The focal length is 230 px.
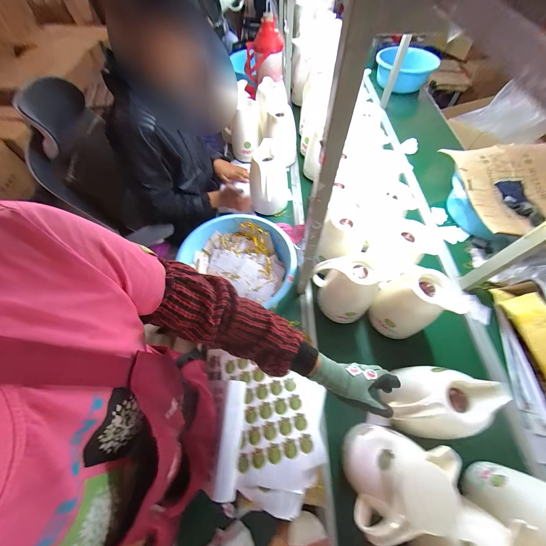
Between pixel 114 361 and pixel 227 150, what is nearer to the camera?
pixel 114 361

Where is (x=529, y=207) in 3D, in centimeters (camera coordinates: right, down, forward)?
(82.5, -21.2, 74.6)

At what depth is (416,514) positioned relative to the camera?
0.371 m

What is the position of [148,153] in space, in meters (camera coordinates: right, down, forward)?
(-0.438, -0.422, 0.816)

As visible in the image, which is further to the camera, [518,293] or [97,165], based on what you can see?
[97,165]

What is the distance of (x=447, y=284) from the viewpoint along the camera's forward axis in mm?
567

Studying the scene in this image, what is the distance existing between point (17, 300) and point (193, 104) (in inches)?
42.58

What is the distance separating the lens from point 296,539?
1.539ft

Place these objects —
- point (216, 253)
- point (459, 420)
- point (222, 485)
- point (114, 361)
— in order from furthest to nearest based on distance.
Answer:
point (216, 253)
point (222, 485)
point (459, 420)
point (114, 361)

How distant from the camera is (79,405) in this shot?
7.61 inches

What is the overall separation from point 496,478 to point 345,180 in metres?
0.848

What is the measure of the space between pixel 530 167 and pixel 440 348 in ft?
2.540

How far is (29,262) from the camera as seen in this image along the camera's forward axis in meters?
0.180

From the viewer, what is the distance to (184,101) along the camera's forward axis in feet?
3.186

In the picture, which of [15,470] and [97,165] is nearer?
[15,470]

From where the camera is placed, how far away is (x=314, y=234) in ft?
1.721

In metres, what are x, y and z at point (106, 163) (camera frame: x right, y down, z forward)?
(-0.729, -0.479, 1.012)

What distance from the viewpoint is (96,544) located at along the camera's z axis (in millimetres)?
196

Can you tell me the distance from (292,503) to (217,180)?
47.35 inches

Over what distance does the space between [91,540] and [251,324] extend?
0.888ft

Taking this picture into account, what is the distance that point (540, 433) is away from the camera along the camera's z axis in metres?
0.610

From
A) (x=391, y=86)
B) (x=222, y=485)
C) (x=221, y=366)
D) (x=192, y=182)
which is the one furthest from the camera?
(x=391, y=86)

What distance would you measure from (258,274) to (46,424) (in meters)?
0.650
